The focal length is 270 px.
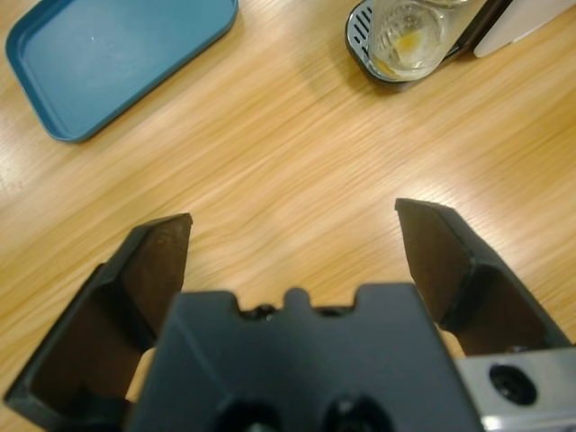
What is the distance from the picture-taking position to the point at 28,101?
0.272 m

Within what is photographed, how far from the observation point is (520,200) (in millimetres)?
238

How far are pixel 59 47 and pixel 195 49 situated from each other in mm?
165

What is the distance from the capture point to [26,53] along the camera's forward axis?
11.24 inches

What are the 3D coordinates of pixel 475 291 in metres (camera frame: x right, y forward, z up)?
(0.051, 0.075, -0.016)

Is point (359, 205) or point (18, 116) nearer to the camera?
point (359, 205)

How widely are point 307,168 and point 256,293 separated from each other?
0.130 metres

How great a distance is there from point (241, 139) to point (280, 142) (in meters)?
0.039

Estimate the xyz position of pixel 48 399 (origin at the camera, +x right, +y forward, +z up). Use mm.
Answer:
(-49, 52, -33)

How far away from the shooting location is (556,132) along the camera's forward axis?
236 millimetres

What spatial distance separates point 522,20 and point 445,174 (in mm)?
131

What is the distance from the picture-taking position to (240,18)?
0.265 meters

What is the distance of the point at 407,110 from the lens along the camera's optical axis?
249mm

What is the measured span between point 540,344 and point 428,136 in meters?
0.232

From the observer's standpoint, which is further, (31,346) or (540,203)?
(31,346)

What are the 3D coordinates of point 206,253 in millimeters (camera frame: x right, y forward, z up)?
(-86, 263, -20)

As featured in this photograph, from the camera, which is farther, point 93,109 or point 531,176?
point 93,109

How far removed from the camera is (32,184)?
28.0cm

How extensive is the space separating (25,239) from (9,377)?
0.153 m

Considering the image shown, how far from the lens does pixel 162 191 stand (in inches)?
10.54

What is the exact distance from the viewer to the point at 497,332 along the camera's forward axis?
0.070 m
